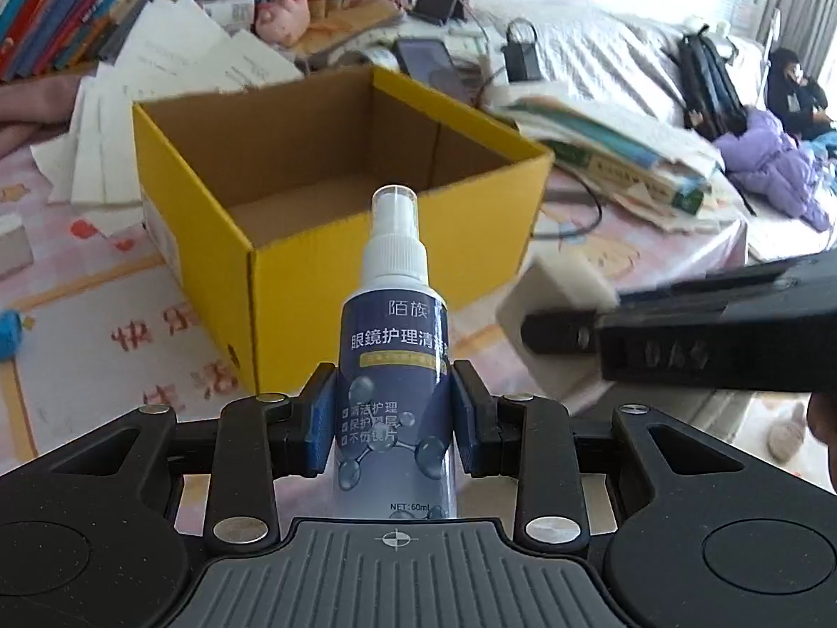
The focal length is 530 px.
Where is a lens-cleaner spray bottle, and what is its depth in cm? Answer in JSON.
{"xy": [394, 405], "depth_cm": 12.1}
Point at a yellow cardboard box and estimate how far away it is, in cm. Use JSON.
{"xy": [260, 183], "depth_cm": 47.7}
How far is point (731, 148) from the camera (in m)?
1.528
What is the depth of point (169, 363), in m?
0.318
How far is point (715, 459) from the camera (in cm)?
7.0
